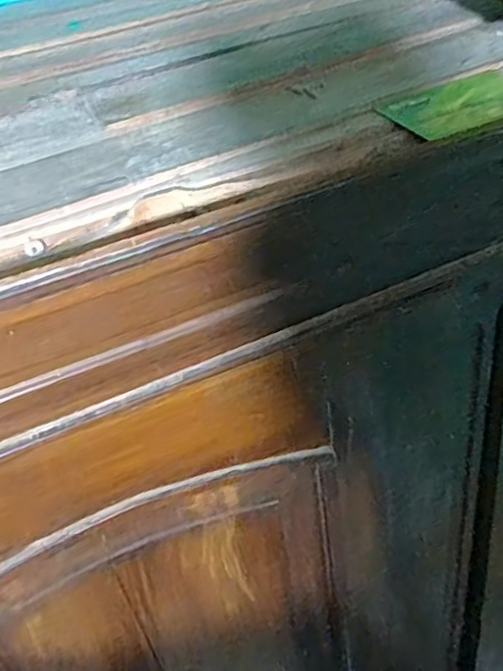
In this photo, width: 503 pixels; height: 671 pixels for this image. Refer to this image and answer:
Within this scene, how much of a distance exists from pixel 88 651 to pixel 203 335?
271mm

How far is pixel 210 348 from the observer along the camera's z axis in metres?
0.36

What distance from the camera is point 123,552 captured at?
441 millimetres

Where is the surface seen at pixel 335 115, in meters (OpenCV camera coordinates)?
(0.045, -0.120, 0.332)

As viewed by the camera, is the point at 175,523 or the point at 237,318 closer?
the point at 237,318

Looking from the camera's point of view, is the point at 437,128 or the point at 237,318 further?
the point at 237,318

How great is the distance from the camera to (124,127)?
1.163 ft

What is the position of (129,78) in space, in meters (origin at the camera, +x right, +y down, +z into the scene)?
(-0.081, -0.173, 0.413)

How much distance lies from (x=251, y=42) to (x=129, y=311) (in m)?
0.24

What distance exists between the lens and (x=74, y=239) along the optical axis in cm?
28.9

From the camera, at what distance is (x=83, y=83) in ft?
1.38

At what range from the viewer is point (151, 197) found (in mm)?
286

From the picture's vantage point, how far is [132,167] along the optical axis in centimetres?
30.5

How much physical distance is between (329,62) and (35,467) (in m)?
0.30

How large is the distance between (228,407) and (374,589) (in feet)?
3.96

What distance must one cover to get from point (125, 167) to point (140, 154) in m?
0.01

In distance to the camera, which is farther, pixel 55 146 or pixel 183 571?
pixel 183 571

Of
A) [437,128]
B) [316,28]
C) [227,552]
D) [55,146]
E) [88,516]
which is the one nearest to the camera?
[437,128]

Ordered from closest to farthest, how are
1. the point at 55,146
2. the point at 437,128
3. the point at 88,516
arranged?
the point at 437,128 → the point at 55,146 → the point at 88,516

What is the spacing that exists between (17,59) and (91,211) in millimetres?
268

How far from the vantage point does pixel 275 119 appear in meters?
0.33

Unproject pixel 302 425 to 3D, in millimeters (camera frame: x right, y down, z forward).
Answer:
(35, 58, 436)

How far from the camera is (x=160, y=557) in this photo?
466 millimetres
